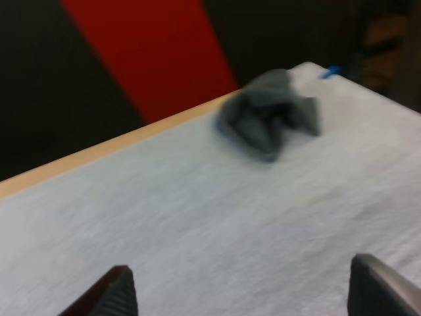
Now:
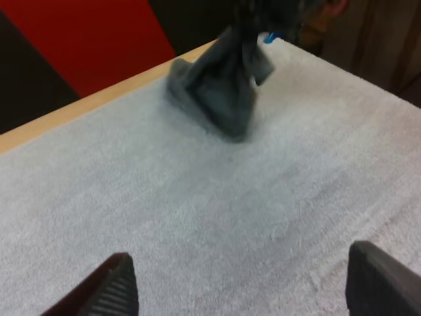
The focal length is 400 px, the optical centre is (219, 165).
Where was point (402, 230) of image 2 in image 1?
out of view
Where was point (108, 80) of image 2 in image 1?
[174, 112]
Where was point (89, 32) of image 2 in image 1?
[160, 69]
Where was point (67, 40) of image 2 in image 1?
[141, 76]
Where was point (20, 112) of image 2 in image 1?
[96, 139]
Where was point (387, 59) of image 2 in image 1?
out of view
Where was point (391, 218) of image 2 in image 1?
out of view
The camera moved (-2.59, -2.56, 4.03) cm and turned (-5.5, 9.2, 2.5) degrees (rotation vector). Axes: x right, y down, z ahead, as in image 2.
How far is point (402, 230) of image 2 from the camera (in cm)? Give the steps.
Match in image 1: out of view, so can't triangulate
Depth ≈ 41.0 cm
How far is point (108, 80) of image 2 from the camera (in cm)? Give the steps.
Match in image 1: (174, 112)
Lens distortion: small
With the camera's turn undone = (174, 112) rotated by (5.5, -9.2, -2.5) degrees = (102, 73)
Parallax in y = 73 - 80 = -7 px, too small to triangulate
Depth ≈ 95.1 cm
